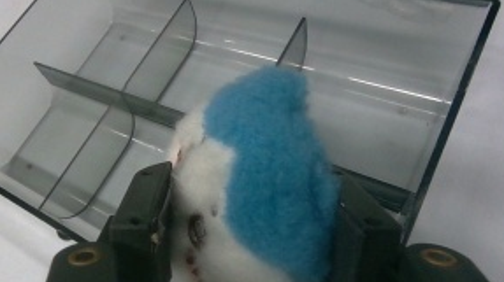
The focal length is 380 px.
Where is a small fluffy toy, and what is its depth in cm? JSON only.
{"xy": [259, 202], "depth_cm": 8.1}
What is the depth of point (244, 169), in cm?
8.3
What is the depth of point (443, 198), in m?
0.137
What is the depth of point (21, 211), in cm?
18.7
